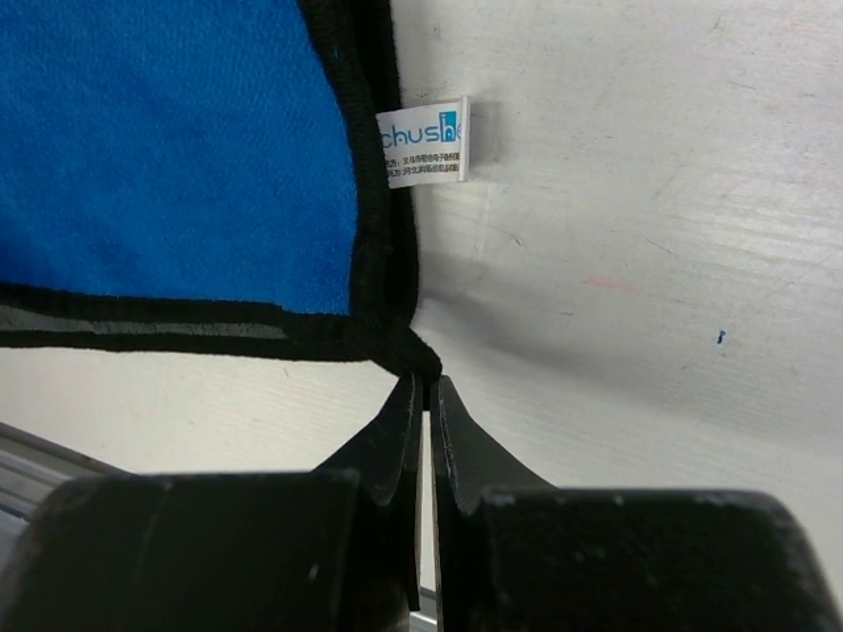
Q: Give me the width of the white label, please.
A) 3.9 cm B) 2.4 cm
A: B
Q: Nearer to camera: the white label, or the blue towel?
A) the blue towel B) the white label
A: B
